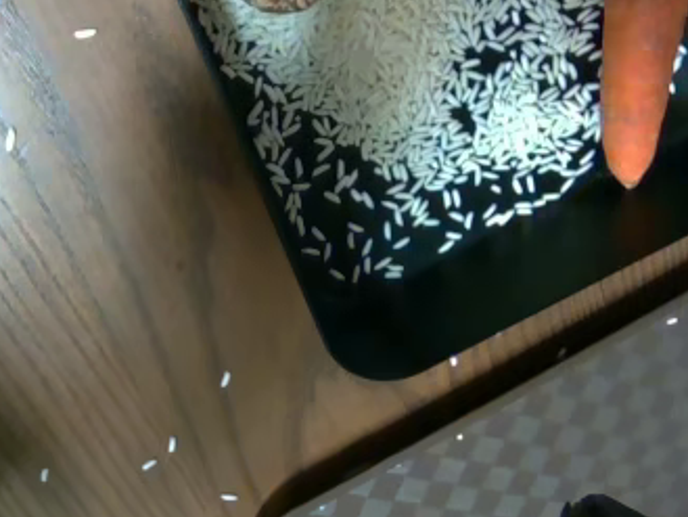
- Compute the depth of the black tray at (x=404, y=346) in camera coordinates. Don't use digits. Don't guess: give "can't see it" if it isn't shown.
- twenty-two centimetres
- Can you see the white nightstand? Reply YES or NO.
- NO
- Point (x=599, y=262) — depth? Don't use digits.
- twenty-four centimetres
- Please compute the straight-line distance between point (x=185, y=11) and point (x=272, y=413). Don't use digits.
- fourteen centimetres
